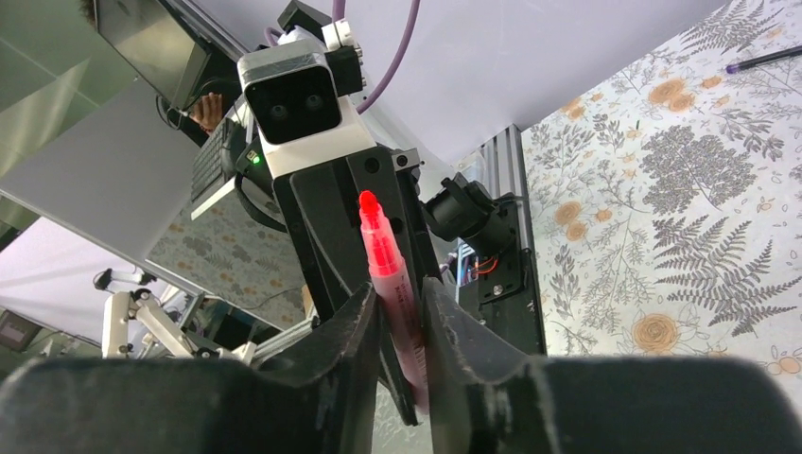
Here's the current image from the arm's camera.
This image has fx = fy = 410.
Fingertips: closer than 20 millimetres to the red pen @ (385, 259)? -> no
